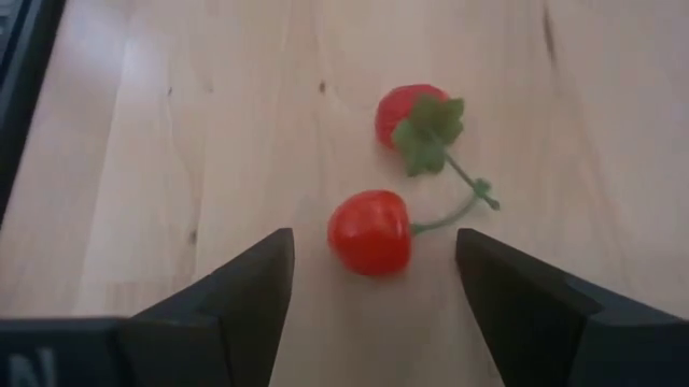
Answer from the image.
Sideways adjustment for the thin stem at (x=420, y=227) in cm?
1.4 to the right
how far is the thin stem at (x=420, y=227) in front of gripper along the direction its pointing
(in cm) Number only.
0.9
